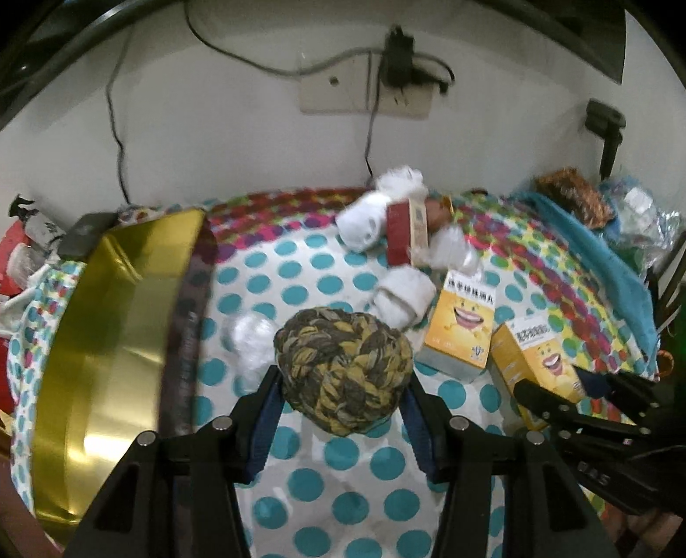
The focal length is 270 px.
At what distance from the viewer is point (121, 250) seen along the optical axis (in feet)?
0.843

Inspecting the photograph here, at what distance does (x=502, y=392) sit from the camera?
0.183 m

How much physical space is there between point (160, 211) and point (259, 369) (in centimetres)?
34.3

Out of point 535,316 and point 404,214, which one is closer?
point 535,316

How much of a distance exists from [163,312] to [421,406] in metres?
0.251

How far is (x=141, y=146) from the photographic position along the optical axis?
0.281 metres

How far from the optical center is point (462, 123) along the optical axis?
0.319 meters

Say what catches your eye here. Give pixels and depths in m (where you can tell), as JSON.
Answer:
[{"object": "red-labelled packet", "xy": [401, 233], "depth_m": 0.240}, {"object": "held box", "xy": [532, 360], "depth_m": 0.150}, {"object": "crumpled clear wrapper", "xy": [249, 341]}, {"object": "gold-lined tin", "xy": [112, 347], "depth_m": 0.191}, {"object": "braided yellow-and-grey rope ball", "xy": [341, 368]}]

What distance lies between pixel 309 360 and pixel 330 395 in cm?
1.4

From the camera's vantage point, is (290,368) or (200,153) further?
(200,153)

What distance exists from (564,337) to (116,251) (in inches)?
21.45

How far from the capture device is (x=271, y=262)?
276 mm

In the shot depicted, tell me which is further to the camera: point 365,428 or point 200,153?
point 200,153

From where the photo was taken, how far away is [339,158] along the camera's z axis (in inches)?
14.04

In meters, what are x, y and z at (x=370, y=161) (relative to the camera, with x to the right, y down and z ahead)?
(0.040, -0.171, 0.364)

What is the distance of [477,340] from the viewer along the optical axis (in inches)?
7.29

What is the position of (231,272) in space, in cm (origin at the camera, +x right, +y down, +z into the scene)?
(-11.7, -0.8, 26.6)

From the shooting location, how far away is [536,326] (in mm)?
173
